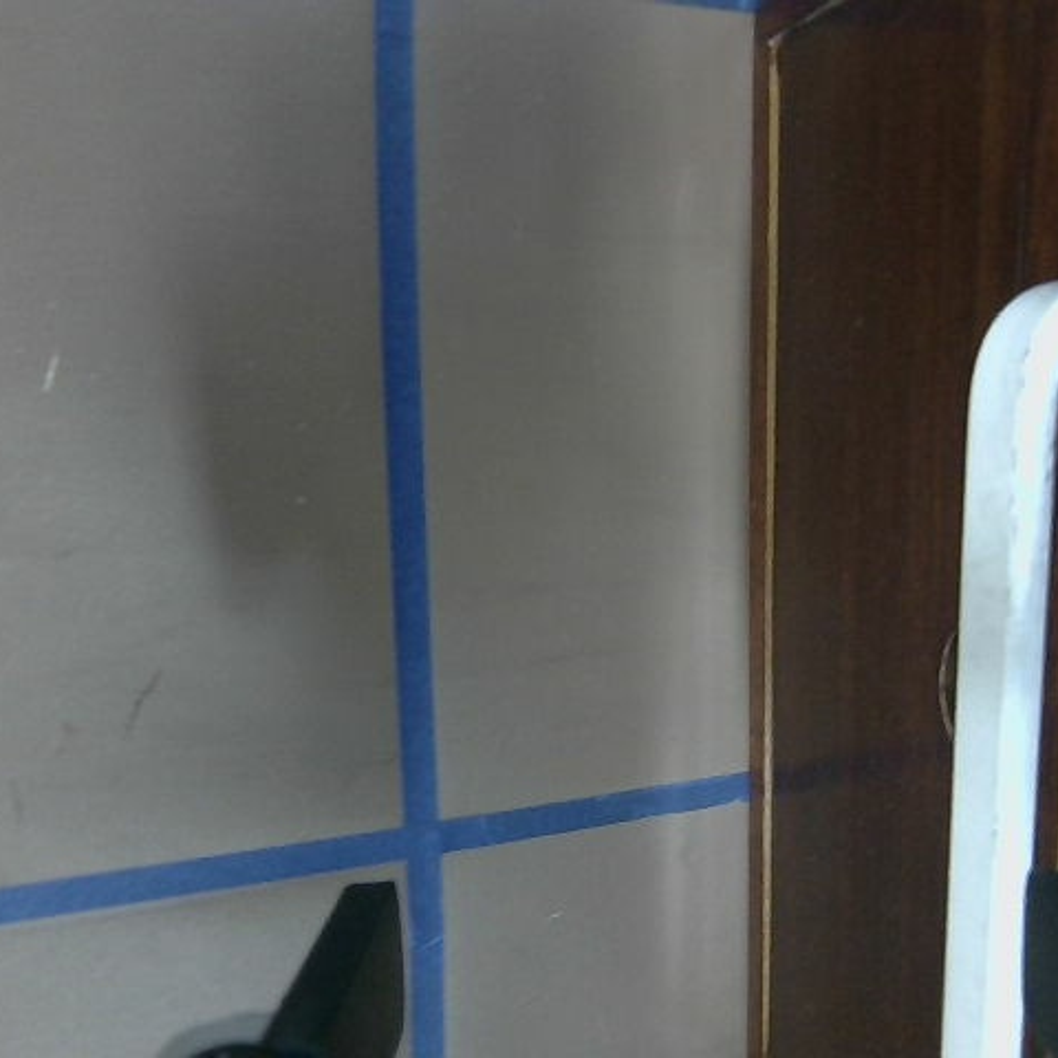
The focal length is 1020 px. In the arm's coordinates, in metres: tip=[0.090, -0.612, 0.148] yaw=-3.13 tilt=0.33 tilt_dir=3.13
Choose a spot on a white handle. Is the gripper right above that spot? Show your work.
White handle: at (1008, 501)
Spot straight below the gripper: (510, 678)
Offset right in the image ≈ 0.047 m
Offset up in the image ≈ 0.061 m
Image right, in the arm's axes = (cos(yaw), sin(yaw)) = (cos(-3.13), sin(-3.13)) = (-1.000, -0.012)
Image up, in the arm's axes = (-sin(yaw), cos(yaw)) = (0.012, -1.000)
Move = offset right · image right + offset up · image up = 0.047 · (-1.000, -0.012) + 0.061 · (0.012, -1.000) = (-0.046, -0.062) m
Goal = tip + move = (0.090, -0.612) + (-0.046, -0.062) = (0.044, -0.674) m
Distance to move = √((-0.046)² + (-0.062)²) = 0.077 m
Lined up (within 0.02 m)? 0.077 ≥ 0.02, so no
